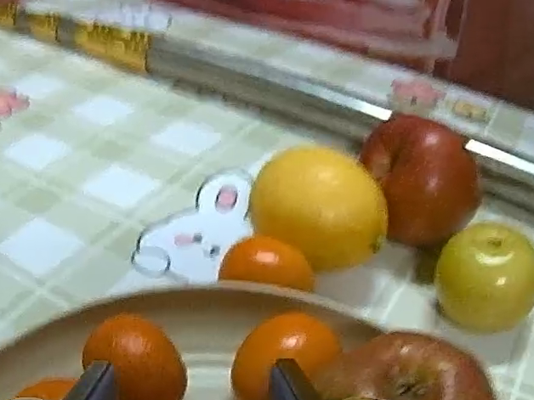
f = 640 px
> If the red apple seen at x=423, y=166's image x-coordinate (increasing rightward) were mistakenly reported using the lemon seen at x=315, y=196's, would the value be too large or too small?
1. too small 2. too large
1
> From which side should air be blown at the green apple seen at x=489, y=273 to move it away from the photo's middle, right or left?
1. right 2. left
2
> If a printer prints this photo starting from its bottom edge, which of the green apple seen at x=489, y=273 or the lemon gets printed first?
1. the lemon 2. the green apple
2
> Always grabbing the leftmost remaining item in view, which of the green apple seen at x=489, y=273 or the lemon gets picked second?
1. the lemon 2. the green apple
2
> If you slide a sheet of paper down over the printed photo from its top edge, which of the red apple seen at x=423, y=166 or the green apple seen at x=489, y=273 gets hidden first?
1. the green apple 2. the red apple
2
